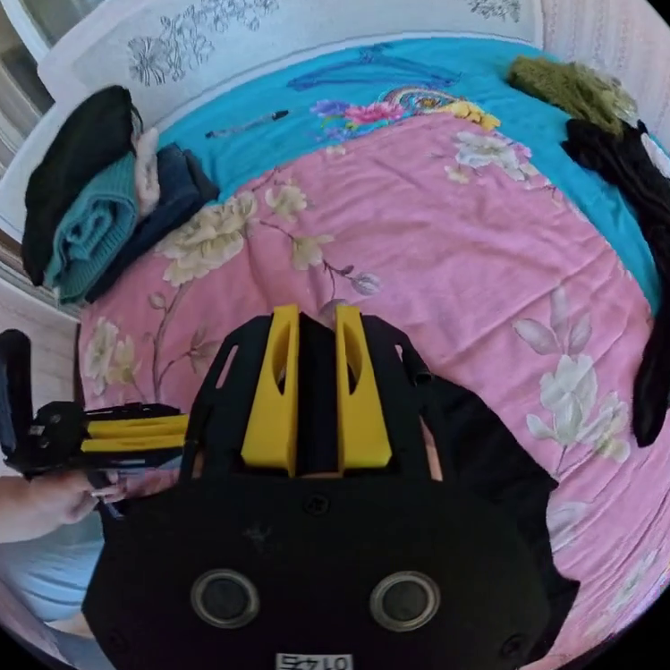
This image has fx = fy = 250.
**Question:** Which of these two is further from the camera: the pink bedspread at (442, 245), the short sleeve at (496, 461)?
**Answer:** the pink bedspread

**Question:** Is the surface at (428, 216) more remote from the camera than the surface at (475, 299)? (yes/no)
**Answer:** yes

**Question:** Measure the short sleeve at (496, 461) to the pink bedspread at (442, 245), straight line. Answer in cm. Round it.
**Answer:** 21cm

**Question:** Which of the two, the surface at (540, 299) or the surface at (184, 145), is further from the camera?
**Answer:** the surface at (184, 145)

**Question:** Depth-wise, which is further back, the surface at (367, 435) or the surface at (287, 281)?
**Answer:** the surface at (287, 281)

